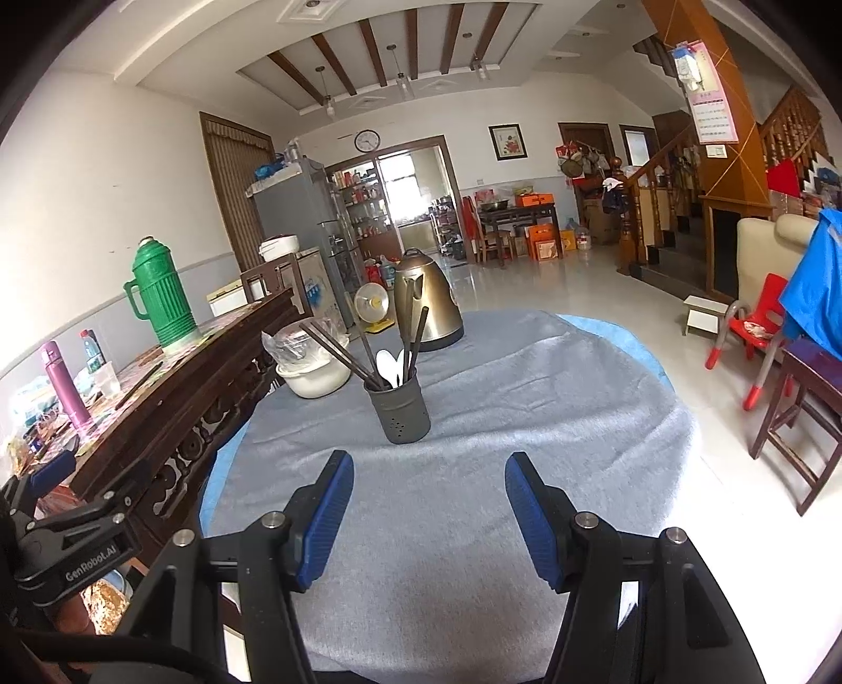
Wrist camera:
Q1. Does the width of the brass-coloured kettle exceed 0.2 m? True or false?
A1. false

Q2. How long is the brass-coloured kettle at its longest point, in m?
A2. about 0.255 m

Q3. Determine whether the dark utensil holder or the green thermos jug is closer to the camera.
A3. the dark utensil holder

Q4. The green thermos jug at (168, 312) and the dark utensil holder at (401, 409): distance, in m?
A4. about 0.709 m

